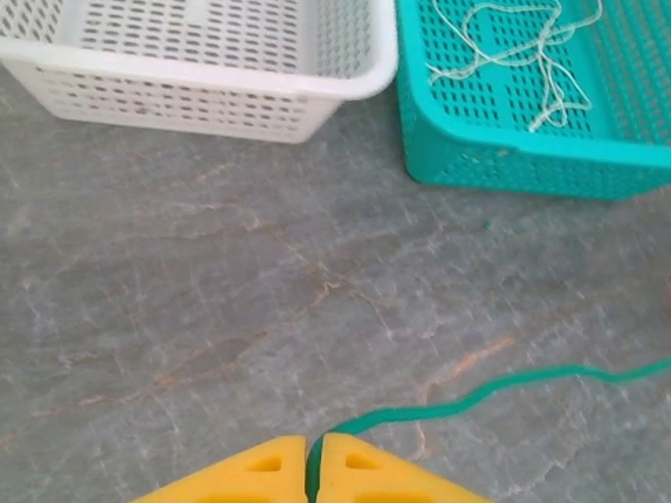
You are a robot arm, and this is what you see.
From this vantage point, how far off is pixel 646,284, in cm? Leave out the unit.
43.5

From this vantage point, how far off is pixel 545,406, in cm? Leave out the unit.
37.0

From this vantage point, how far off is pixel 67,124, in cm? Leave out the unit.
38.0

From this vantage point, how far off is pixel 530,347, in cm? Leave out the unit.
38.7

From this vantage point, how far off is pixel 11,372, in cm? Leave out the unit.
30.0

